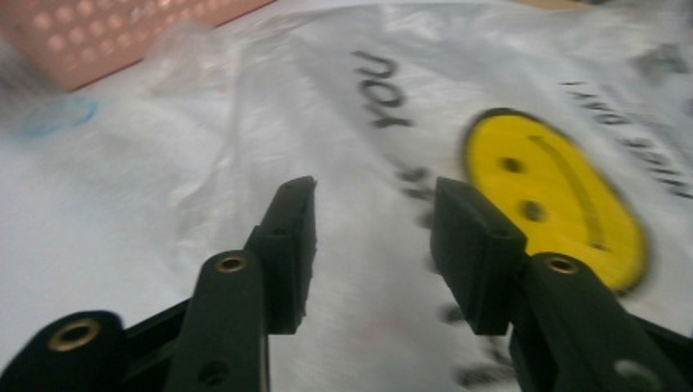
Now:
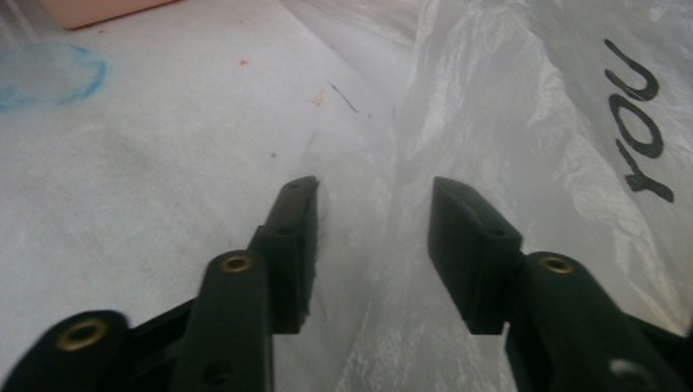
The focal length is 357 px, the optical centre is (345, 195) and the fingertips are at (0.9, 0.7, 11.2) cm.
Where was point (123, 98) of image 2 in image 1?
[109, 117]
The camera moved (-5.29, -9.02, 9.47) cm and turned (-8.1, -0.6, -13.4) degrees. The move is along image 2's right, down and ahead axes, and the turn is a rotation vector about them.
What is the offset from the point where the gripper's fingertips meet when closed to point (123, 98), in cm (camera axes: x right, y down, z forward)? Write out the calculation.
In image 1: (109, 117)
Lens distortion: small
Corrected for the turn = (109, 117) rotated by (8.1, 0.6, 13.4) degrees = (133, 7)
Shift in y = 7 - 98 = -91 px
Pixels from centre = 7 - 195 = -188 px
Depth = (focal length * move down - pixels from centre * move ahead) / shift = (357 * (-9.02) - (-188) * 9.47) / (-91) = (-3220.14 - (-1780.36)) / (-91) = -1439.78 / (-91) = 15.8 cm
Right of the camera ~ -10.0 cm
Down from the camera ~ -4.3 cm
Offset = (right, down, depth) - fingertips = (-10.0, -4.3, 15.8) - (0.9, 0.7, 11.2) = (-10.9, -5.0, 4.6) cm
Would the fingertips close on that exact spot? no
